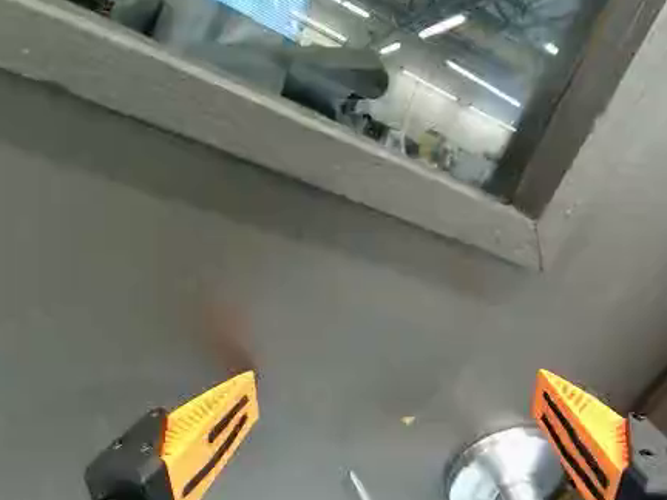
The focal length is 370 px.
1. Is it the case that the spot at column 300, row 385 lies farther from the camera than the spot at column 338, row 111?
Yes.
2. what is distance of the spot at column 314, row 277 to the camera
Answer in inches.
6.5 in.
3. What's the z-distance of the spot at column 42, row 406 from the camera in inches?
7.1 in.
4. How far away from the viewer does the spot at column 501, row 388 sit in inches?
7.6 in.
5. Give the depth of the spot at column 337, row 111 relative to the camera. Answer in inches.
6.0 in.
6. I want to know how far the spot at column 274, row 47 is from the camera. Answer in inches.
5.7 in.
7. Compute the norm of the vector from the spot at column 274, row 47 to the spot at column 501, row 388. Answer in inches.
7.8 in.
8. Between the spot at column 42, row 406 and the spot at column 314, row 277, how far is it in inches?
5.5 in.
